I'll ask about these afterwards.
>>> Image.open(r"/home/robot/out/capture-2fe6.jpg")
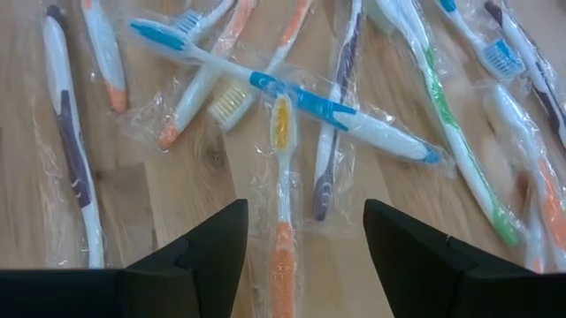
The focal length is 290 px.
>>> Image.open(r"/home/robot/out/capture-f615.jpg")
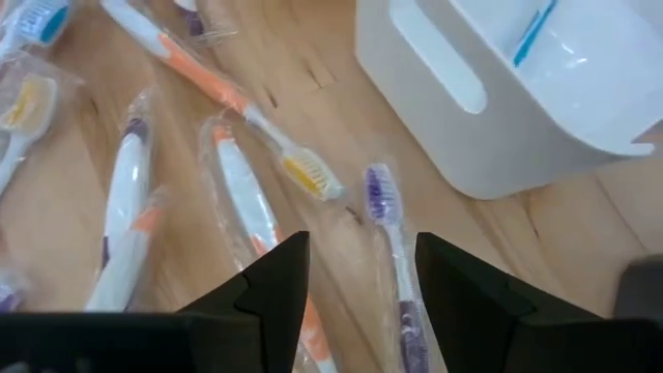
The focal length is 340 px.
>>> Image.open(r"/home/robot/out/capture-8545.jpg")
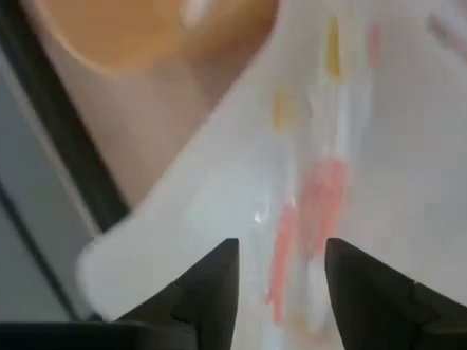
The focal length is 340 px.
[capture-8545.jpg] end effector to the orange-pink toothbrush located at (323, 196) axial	8 centimeters
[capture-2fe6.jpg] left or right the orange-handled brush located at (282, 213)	left
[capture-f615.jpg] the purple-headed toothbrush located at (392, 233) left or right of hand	right
